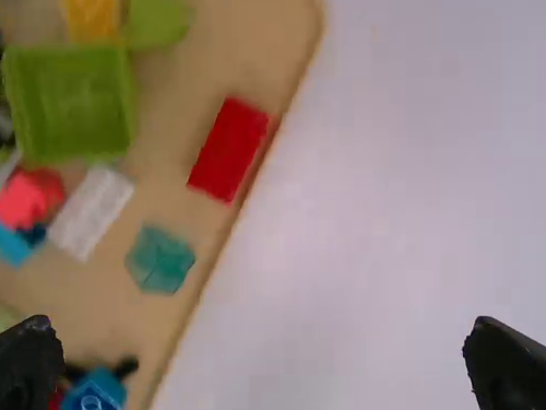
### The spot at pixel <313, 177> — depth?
About 30.0 centimetres from the camera.

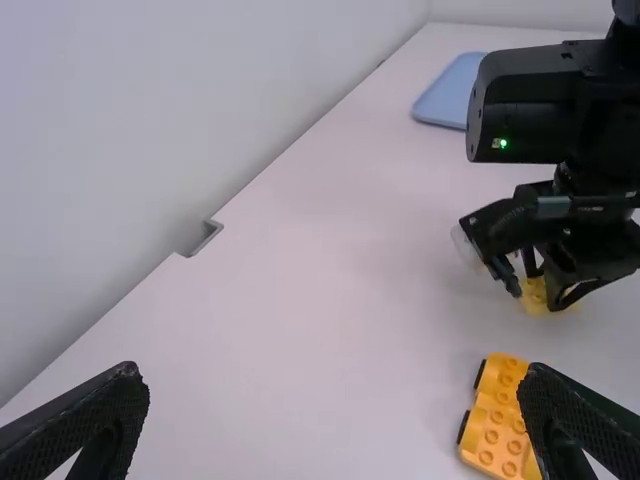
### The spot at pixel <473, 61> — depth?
About 75.2 centimetres from the camera.

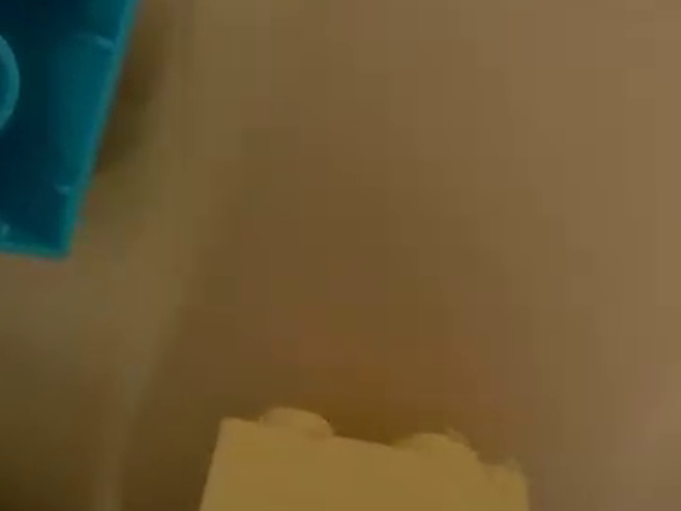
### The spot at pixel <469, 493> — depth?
About 7.2 centimetres from the camera.

